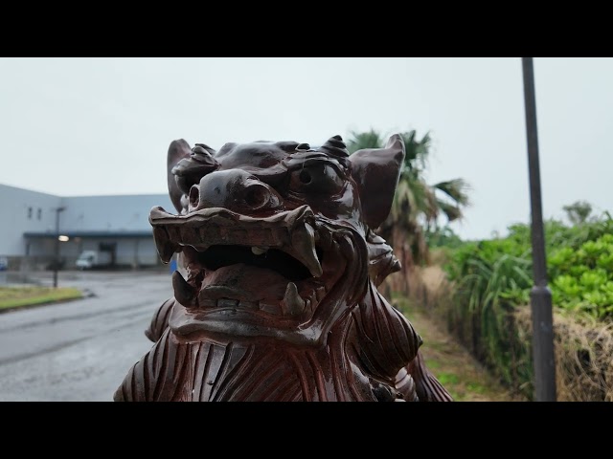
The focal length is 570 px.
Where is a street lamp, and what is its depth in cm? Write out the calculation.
Location: (539, 252)
Edges: (528, 57), (545, 399)
Span in the image = √((545 - 528)² + (399 - 57)²) = 342 px
True span ≈ 270.0 cm
Distance = focal length · true span / span in the image = 570 · 270.0 / 342 = 450.0 cm
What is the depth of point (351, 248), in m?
1.812
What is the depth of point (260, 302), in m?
1.687
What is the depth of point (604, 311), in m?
3.785
